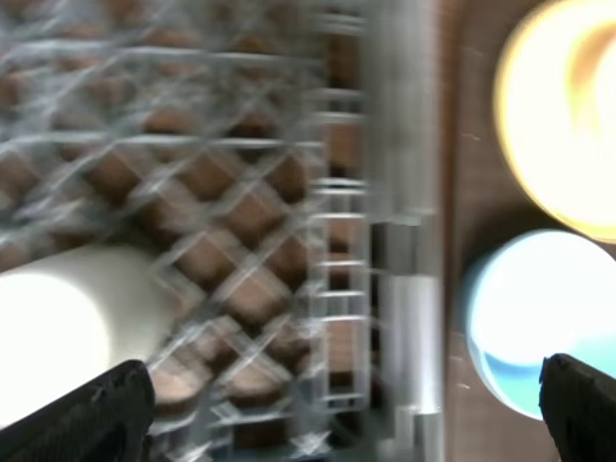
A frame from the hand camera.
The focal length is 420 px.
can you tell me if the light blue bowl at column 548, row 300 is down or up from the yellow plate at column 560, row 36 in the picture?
down
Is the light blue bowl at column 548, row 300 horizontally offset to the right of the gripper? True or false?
true
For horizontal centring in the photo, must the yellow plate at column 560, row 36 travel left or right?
left
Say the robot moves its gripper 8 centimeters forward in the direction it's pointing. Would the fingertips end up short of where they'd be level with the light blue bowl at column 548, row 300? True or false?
true
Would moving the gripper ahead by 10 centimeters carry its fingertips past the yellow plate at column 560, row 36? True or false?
false
